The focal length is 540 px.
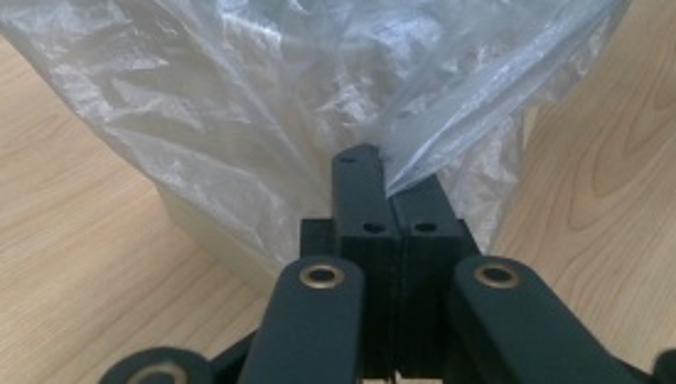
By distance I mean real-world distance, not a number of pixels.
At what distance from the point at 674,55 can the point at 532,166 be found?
0.16 meters

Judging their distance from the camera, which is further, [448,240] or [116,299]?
[116,299]

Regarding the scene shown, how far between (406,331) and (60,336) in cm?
19.3

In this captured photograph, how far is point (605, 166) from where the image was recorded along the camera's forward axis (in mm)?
285

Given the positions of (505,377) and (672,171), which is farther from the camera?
(672,171)

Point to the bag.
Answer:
[291,23]

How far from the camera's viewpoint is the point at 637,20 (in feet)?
1.26

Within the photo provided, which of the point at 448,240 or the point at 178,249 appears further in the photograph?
the point at 178,249

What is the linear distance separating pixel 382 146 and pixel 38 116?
0.28m

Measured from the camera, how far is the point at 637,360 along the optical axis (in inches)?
8.43

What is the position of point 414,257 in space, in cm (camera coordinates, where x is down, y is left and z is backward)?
(1.0, -1.1, -8.2)

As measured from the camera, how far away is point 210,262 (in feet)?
0.81

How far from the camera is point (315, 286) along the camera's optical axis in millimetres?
72

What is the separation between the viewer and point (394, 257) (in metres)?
0.08

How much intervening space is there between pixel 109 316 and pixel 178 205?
0.06 meters

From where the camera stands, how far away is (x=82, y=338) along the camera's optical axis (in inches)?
8.78

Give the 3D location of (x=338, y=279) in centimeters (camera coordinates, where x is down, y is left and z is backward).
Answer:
(1.2, 0.0, -7.4)

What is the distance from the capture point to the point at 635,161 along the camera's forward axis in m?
0.29

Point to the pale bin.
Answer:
[217, 235]
